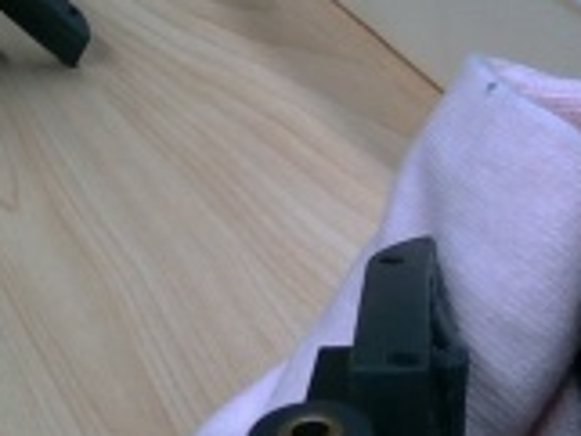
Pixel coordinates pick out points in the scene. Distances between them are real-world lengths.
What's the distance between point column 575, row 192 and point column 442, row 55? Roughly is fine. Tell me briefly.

Around 19 cm.

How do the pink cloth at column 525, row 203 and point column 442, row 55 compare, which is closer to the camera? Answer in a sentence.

The pink cloth at column 525, row 203 is closer.

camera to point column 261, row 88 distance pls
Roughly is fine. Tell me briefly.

31 cm from the camera.

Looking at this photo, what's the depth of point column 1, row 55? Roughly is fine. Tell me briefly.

Roughly 36 cm.

